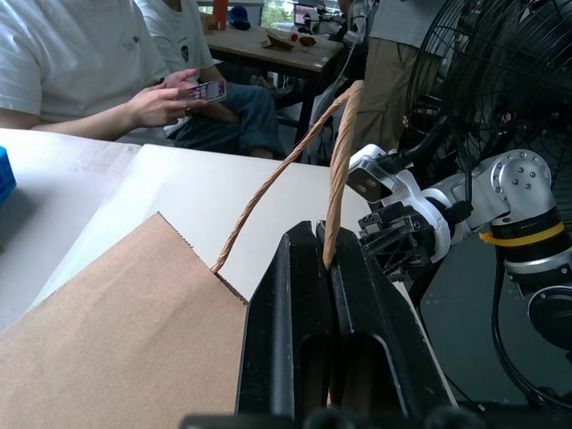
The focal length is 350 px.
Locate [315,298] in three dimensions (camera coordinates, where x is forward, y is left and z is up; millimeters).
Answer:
(65, -5, -15)

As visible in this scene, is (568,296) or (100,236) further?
(100,236)

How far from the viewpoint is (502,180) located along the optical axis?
0.997 feet

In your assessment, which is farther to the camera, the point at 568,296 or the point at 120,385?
the point at 568,296

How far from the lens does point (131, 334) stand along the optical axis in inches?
4.53

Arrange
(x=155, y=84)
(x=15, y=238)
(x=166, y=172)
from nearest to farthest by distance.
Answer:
(x=15, y=238)
(x=166, y=172)
(x=155, y=84)

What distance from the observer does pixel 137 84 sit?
2.894 feet

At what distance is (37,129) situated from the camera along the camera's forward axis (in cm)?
68.5

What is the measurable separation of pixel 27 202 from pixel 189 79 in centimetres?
48.1

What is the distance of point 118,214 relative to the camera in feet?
1.48

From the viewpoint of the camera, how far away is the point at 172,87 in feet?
2.49

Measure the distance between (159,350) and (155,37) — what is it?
3.568ft

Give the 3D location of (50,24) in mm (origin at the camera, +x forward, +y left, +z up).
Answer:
(698, 474, 388)

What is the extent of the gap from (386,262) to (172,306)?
0.626ft

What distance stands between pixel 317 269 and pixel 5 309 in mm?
363

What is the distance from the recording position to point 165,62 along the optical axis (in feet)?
3.36

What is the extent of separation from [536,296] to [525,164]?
0.12m

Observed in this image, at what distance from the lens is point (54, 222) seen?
419 mm

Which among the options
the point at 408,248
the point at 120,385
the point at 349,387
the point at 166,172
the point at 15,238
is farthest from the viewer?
the point at 166,172

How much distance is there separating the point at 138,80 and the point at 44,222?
0.59 meters

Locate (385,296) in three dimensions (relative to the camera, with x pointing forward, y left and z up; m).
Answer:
(0.067, -0.019, -0.015)

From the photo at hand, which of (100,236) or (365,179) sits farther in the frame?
(100,236)

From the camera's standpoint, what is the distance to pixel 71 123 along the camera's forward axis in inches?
27.59
